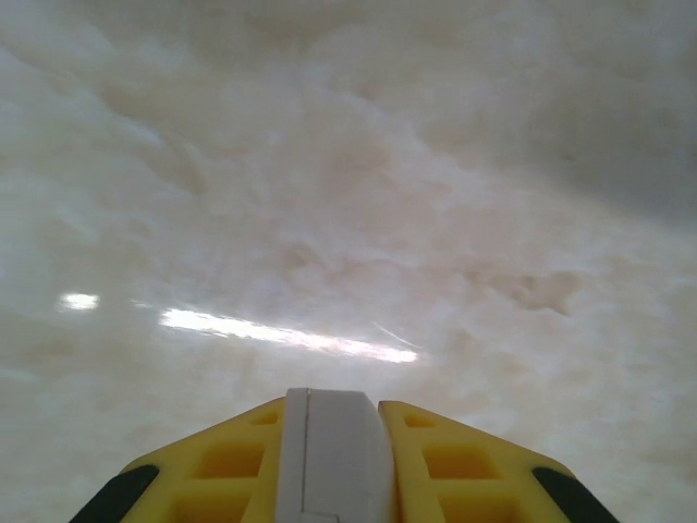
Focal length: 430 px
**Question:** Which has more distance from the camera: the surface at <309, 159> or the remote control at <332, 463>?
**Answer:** The surface at <309, 159>

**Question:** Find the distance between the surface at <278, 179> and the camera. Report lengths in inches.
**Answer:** Approx. 7.2 inches

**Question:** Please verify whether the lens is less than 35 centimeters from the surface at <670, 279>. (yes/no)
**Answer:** Yes

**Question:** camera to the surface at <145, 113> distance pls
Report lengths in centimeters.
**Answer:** Approx. 16.3 centimeters

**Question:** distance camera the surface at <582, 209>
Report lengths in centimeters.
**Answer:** Approx. 22.8 centimeters

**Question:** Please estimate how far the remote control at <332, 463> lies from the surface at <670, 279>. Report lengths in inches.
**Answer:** Approx. 11.5 inches

